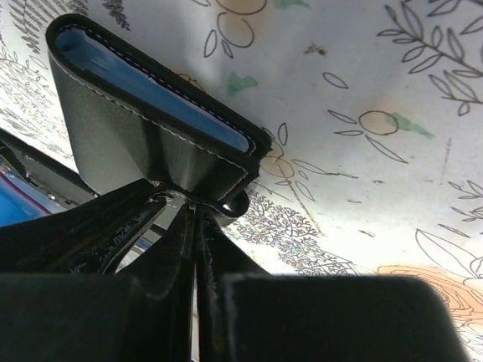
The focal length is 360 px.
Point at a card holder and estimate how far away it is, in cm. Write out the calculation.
Pixel: (154, 132)
Edge pixels: (54, 81), (236, 196)
Size in pixels = √((236 - 54)² + (196 - 81)²) = 215 px
Physical size ≈ 7.2 cm
Depth = focal length · physical size / size in pixels = 360 · 7.2 / 215 = 12.1 cm
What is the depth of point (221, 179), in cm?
12.0
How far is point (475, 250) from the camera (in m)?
0.10
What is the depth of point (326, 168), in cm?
10.7
